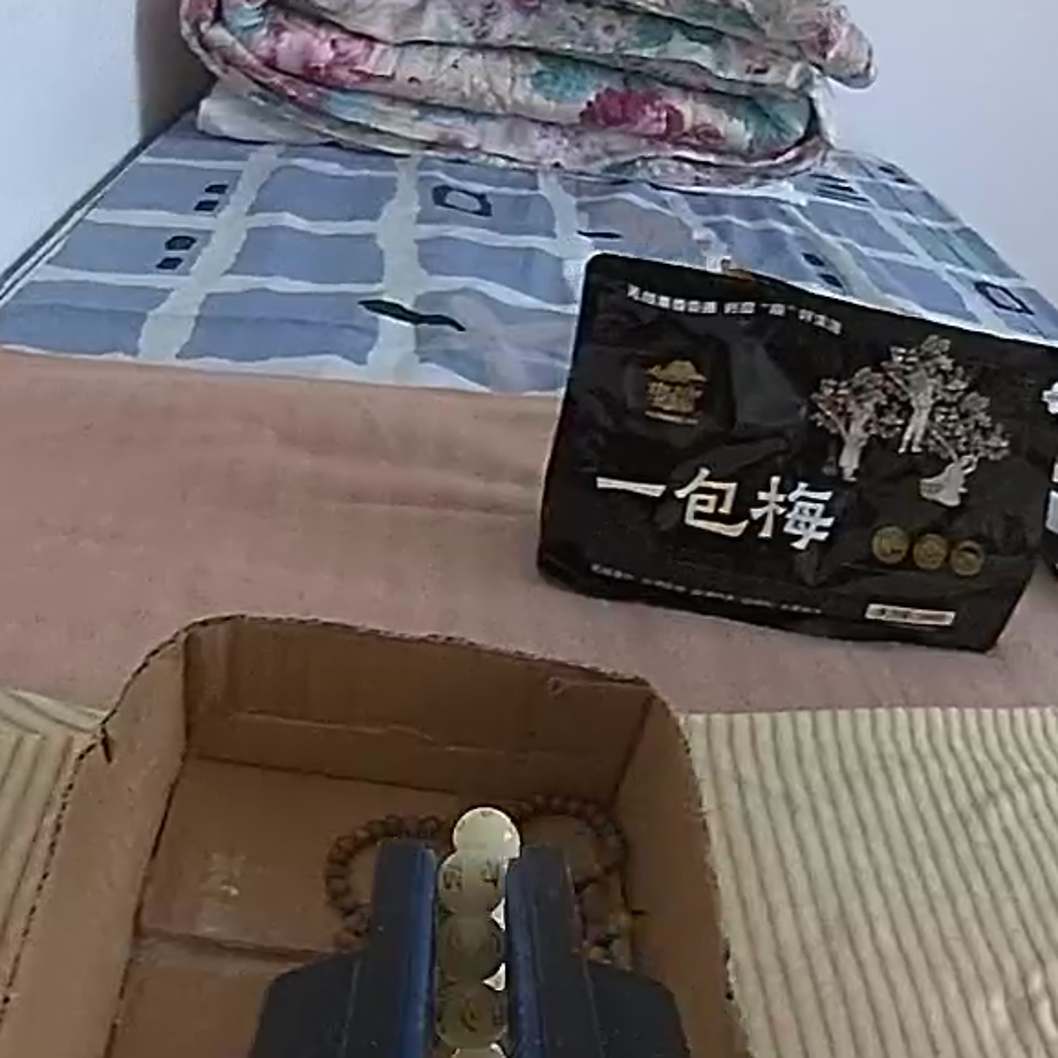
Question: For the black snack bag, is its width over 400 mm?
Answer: No.

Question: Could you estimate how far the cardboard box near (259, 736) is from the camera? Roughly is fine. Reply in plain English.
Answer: Roughly 383 mm from the viewpoint.

